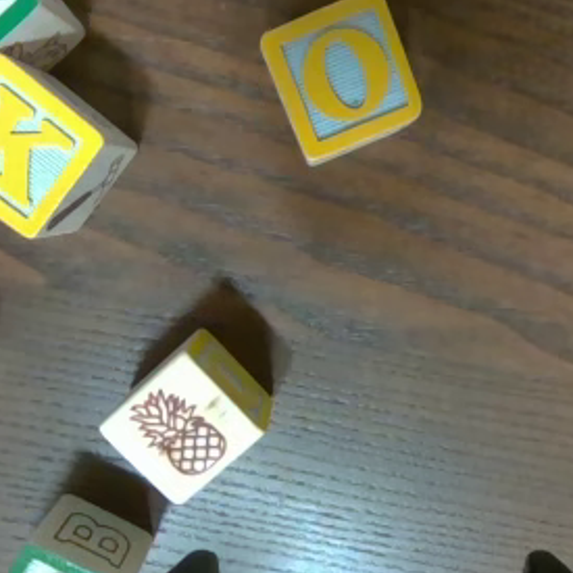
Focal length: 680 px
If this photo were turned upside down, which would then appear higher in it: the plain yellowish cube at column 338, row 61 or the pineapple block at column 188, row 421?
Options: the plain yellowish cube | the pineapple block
the pineapple block
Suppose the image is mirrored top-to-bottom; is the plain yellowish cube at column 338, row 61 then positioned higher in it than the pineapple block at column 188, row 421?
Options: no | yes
no
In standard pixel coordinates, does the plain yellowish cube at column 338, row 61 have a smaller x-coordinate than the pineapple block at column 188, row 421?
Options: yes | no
no
